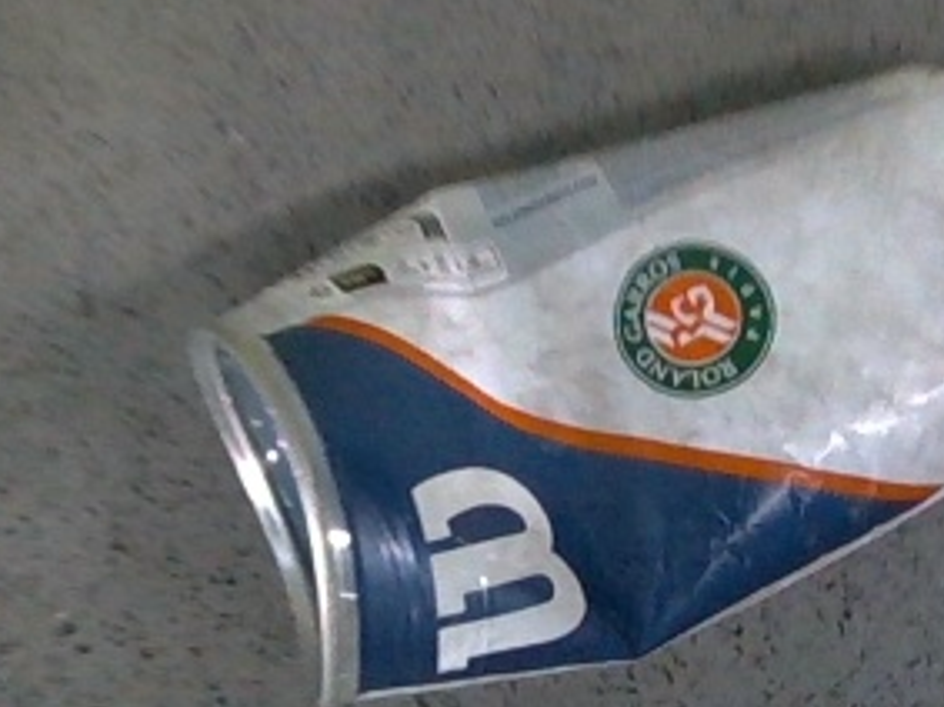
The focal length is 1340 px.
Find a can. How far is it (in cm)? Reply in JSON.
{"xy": [592, 401], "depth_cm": 24.4}
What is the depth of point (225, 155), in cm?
32.3
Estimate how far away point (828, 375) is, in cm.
24.7
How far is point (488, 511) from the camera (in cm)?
23.6
